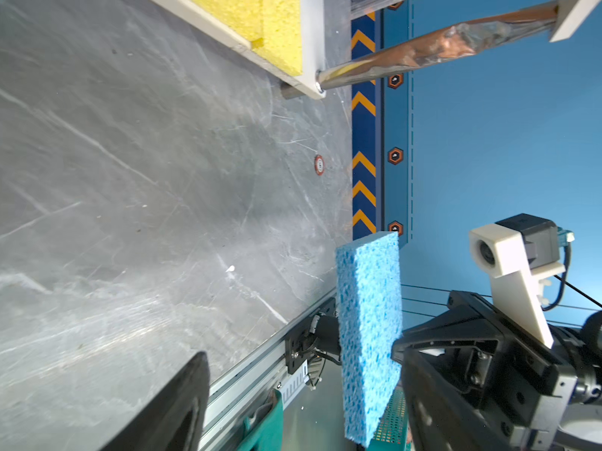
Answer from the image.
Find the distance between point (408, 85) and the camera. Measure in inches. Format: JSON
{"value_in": 26.7}

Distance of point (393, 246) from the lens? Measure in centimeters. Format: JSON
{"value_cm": 20.2}

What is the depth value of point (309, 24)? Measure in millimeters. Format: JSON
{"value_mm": 350}

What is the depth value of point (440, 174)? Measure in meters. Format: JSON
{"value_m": 0.660}

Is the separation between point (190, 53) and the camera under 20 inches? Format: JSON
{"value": true}

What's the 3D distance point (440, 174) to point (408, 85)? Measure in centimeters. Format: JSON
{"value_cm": 24.3}

